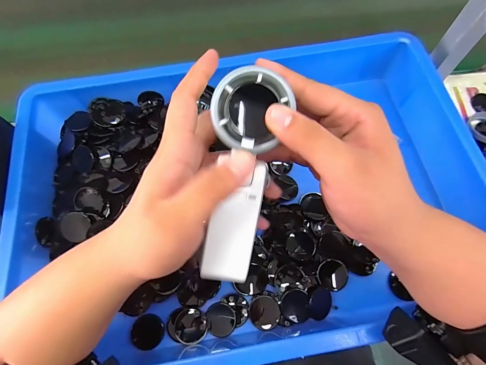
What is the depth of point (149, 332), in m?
0.33
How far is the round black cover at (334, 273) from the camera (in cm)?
35.1
